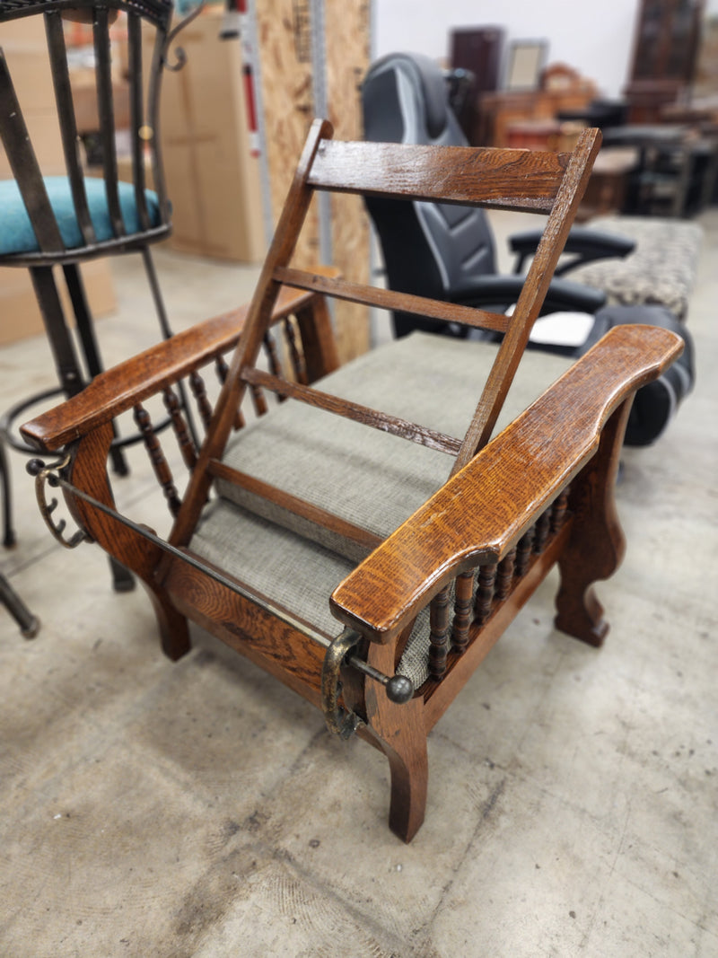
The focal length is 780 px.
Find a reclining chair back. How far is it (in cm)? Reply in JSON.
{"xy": [412, 187], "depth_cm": 115.6}
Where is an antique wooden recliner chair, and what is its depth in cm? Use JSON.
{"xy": [368, 483], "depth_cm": 116.6}
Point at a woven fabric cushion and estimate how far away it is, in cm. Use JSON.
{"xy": [353, 473], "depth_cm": 119.0}
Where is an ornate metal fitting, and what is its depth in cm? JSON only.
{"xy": [334, 686], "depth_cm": 84.3}
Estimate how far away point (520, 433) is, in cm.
99.4
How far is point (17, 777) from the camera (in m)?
1.252
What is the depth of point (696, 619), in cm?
151.5
